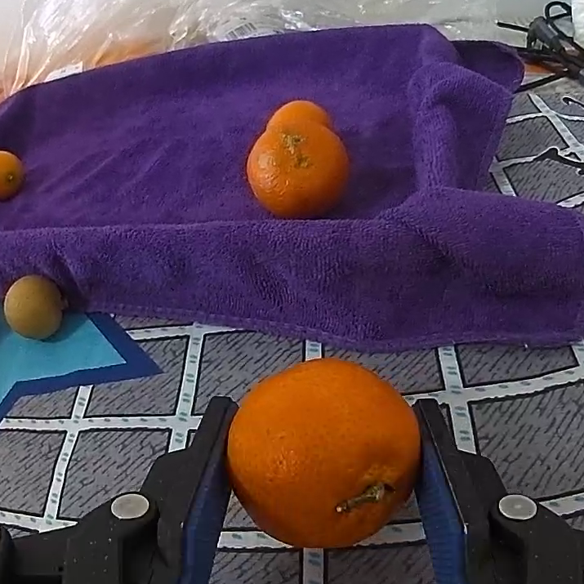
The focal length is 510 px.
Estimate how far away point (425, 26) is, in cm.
27.7
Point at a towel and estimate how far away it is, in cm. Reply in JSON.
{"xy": [134, 208], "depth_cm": 23.9}
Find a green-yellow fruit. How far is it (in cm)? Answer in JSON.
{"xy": [34, 304], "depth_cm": 17.8}
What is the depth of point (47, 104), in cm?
34.4
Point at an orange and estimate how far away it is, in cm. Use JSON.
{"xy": [324, 448], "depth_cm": 8.8}
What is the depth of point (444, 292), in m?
0.148
